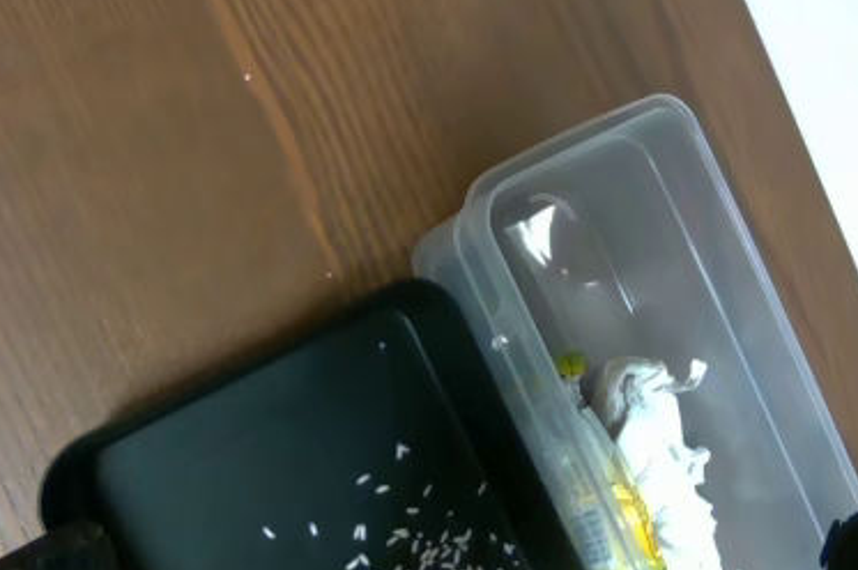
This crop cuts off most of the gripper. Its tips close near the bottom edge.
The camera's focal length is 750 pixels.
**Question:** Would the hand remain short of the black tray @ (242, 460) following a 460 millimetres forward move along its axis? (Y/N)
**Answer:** N

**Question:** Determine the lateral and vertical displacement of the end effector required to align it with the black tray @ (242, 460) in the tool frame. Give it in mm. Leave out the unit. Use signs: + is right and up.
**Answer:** [-100, -144]

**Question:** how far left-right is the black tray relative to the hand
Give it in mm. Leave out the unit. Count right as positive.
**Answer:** -100

